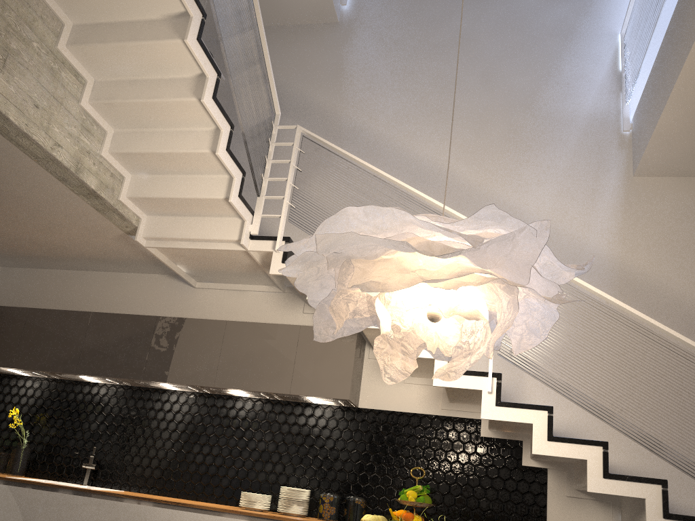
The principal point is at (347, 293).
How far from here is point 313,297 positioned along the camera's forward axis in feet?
7.63

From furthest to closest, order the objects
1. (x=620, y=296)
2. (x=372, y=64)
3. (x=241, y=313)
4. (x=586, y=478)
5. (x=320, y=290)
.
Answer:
(x=372, y=64), (x=241, y=313), (x=620, y=296), (x=586, y=478), (x=320, y=290)

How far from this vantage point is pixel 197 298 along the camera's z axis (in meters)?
5.22

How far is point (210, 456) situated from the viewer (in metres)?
4.69

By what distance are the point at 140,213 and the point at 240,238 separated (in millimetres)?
789

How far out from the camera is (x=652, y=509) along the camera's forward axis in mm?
3193

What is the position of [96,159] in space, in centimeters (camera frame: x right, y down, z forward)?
(-162, -87, 388)

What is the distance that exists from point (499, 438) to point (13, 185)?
3.75 metres

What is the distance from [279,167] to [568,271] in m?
4.09

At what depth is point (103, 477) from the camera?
4814 millimetres

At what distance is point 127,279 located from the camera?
214 inches

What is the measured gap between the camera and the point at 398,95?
5.51m

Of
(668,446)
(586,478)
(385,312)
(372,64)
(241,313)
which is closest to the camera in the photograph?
(385,312)

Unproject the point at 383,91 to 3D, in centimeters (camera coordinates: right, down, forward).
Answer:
(34, -187, 556)

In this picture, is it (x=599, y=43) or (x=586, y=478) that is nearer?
(x=586, y=478)

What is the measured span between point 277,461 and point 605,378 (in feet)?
8.01

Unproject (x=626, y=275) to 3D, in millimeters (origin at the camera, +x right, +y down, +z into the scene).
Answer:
(2106, -139, 4533)

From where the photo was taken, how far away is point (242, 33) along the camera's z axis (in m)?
3.84

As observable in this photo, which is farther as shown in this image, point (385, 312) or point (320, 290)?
point (320, 290)

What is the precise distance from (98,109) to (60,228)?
4.05 feet

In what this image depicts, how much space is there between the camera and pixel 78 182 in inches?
149

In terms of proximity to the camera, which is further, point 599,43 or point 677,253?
point 599,43

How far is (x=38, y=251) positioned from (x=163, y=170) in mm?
1852
